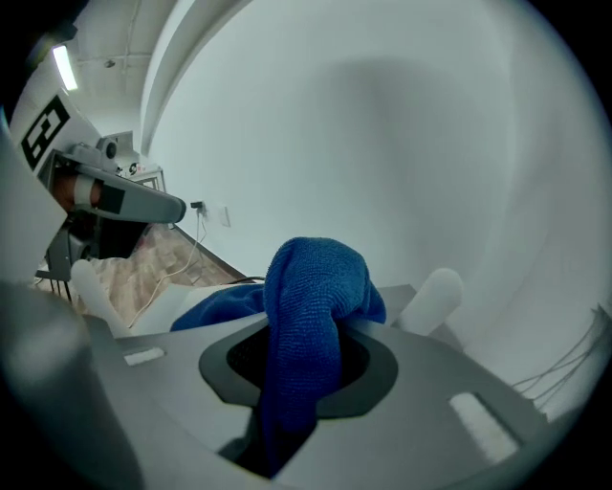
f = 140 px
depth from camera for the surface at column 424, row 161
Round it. roughly 19 centimetres
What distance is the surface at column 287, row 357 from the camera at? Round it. roughly 7 centimetres
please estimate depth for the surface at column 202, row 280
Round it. roughly 71 centimetres
